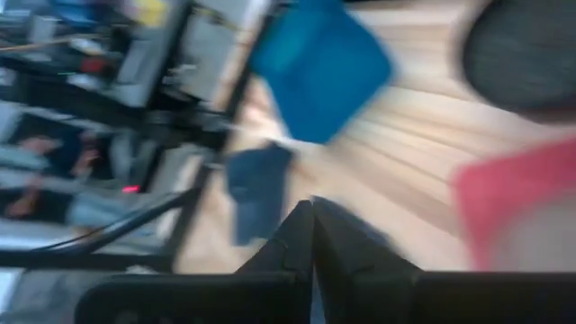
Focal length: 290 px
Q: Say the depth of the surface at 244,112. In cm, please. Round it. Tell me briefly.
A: It's about 71 centimeters away.
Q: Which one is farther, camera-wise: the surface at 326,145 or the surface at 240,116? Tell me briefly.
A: The surface at 240,116, I'd say.
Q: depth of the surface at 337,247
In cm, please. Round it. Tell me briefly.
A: The depth is 7 centimeters.
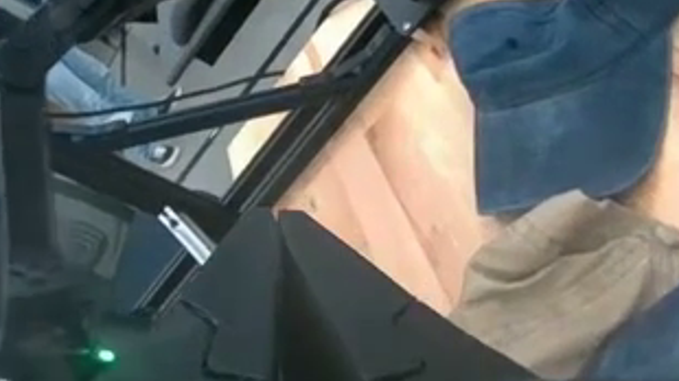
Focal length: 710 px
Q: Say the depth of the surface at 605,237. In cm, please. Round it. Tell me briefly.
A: It's about 48 centimeters away.
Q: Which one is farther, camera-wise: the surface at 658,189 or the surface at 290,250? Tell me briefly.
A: The surface at 658,189, I'd say.
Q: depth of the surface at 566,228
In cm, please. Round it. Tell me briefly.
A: The depth is 49 centimeters.
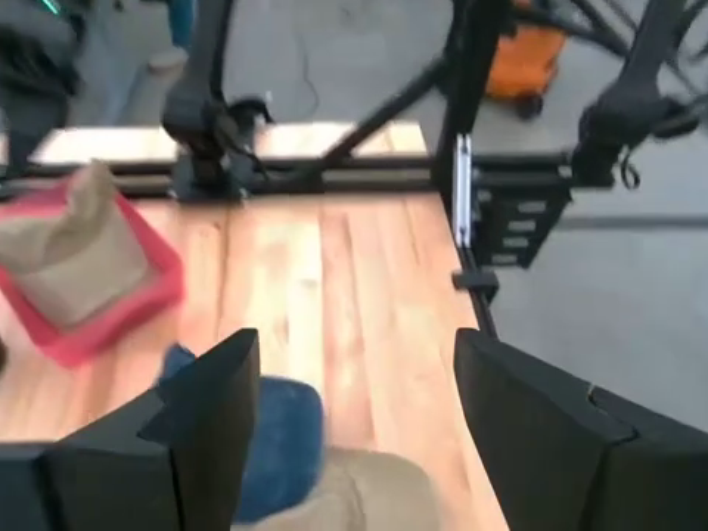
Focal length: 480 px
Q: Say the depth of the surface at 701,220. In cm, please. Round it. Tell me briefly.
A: It's about 210 centimeters away.
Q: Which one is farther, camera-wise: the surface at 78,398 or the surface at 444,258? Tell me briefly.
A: The surface at 444,258, I'd say.
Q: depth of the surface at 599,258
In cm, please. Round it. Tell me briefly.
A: The depth is 196 centimeters.
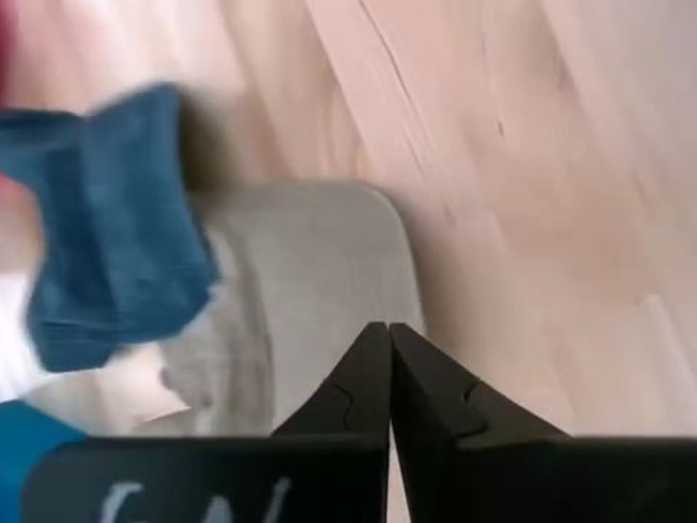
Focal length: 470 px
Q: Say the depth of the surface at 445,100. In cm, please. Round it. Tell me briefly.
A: It's about 21 centimeters away.
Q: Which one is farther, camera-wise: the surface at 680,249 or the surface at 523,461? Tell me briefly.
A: The surface at 680,249, I'd say.
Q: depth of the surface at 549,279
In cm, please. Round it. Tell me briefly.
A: The depth is 20 centimeters.
